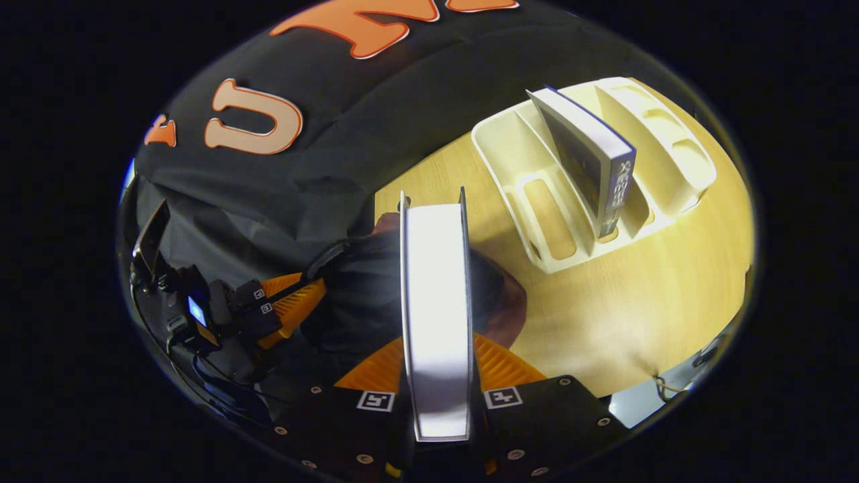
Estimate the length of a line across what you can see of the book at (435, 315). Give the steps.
True size ≈ 3.7 cm
Edge pixels: (402, 317), (470, 314)
Size in pixels = √((470 − 402)² + (317 − 314)²) = 68 px
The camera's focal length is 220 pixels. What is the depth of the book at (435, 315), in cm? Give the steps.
Distance from the camera = focal length × true size / size in pixels = 220 × 3.7 / 68 = 12.0 cm
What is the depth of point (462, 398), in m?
0.096
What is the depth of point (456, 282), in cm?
11.6
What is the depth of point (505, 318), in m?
0.324
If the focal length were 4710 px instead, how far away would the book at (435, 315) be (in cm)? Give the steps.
Distance from the camera = focal length × true size / size in pixels = 4710 × 3.7 / 68 = 256.3 cm
